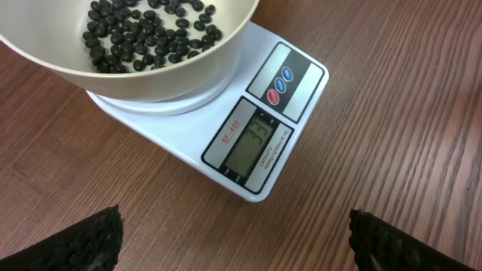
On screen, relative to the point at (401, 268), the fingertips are higher.
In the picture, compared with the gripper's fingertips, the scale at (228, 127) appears higher.
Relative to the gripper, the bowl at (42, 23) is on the left.
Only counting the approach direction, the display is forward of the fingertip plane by 104mm.
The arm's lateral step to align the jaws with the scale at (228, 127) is 11mm to the left.
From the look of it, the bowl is 168mm from the camera.
